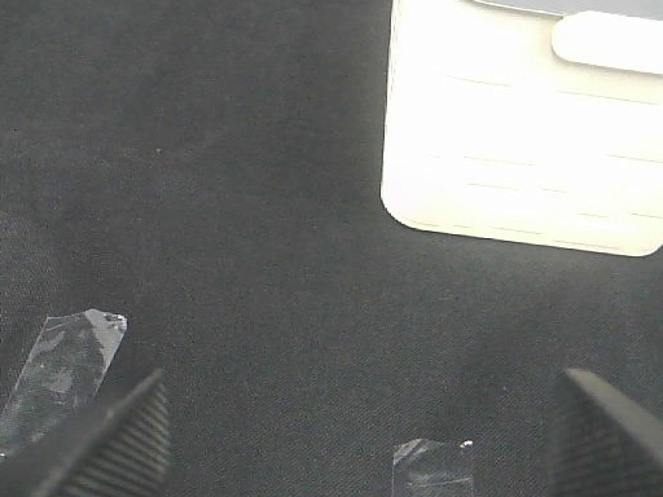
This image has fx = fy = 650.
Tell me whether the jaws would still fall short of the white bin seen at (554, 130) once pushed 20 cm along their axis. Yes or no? Yes.
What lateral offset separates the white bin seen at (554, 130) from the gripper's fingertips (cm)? Right 12 cm.
